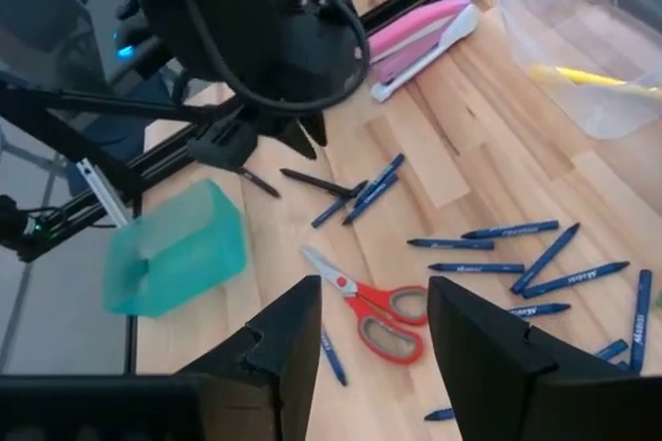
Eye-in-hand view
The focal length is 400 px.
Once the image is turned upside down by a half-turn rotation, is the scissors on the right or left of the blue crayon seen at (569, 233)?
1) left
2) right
2) right
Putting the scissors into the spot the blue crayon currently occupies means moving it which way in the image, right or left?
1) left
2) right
2) right
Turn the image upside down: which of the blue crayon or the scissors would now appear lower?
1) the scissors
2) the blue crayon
2) the blue crayon
